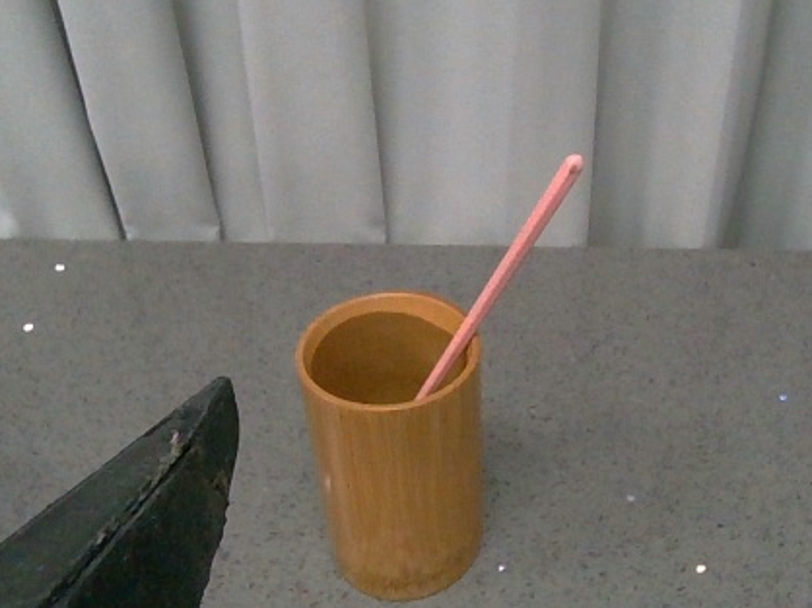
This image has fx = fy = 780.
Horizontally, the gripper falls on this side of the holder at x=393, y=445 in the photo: right
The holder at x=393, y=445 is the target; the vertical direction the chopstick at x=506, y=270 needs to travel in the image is down.
